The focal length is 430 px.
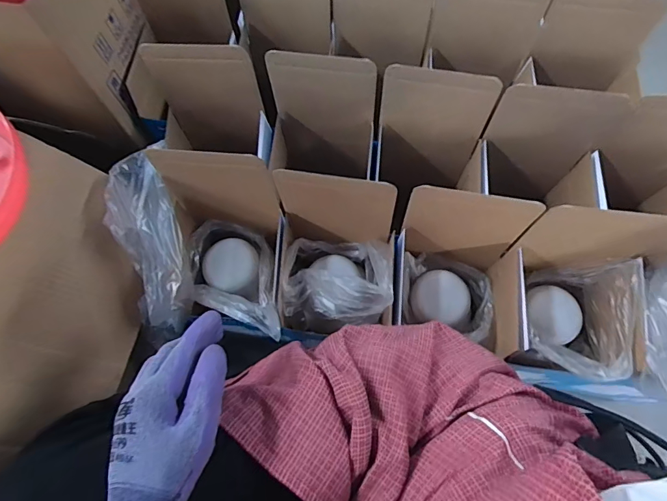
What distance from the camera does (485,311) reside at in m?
0.575

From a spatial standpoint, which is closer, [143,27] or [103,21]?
[103,21]

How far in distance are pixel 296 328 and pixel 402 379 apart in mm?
236

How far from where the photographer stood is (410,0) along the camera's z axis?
579 mm

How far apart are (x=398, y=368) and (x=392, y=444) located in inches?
2.37

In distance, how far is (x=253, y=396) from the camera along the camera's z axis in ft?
1.195

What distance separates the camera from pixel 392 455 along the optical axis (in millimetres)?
342

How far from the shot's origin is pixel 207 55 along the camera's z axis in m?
0.521

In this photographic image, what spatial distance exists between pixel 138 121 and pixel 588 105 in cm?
64.4

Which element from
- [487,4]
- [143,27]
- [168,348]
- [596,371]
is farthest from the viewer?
[143,27]

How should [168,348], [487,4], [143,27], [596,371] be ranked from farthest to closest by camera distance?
[143,27] → [487,4] → [596,371] → [168,348]

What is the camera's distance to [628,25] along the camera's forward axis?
0.556m

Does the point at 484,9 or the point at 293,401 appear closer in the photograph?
the point at 293,401

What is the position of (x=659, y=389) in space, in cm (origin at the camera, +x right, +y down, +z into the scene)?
(35.9, 15.3, 47.2)

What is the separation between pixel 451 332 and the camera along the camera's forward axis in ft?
1.423

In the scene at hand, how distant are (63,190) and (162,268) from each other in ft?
0.621

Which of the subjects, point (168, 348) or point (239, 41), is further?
point (239, 41)

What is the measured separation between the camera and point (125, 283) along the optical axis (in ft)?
1.907

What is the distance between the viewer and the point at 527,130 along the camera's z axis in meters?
0.558

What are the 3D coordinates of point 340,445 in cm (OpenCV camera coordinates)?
(0.6, 15.5, 34.2)

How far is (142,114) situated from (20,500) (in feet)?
1.770

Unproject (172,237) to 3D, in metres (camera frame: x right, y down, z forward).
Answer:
(-0.188, -0.015, 0.502)

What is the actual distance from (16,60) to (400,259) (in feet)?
1.910
